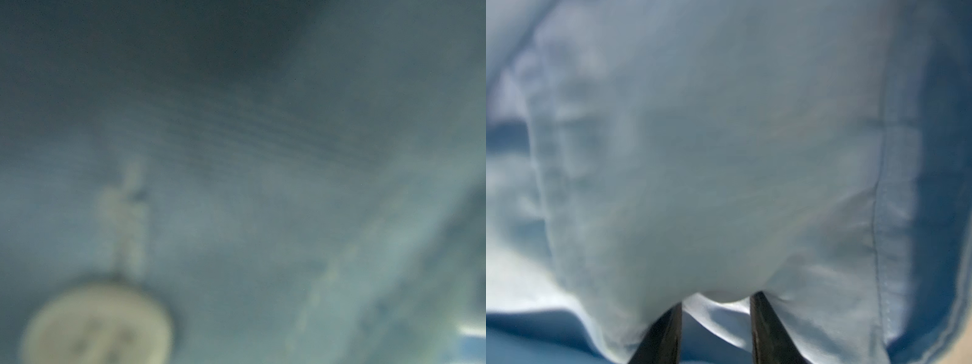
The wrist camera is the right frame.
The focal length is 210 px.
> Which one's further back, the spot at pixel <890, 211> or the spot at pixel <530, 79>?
spot at pixel <890, 211>
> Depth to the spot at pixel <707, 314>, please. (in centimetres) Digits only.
9.3
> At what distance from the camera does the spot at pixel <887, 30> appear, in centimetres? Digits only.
6.6
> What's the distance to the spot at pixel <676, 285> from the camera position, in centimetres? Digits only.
8.9
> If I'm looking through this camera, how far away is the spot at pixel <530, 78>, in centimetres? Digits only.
6.2
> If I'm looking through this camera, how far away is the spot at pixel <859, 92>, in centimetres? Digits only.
7.4
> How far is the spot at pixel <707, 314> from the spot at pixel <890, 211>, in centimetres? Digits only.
8.6
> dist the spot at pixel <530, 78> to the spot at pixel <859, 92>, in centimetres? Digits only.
10.7
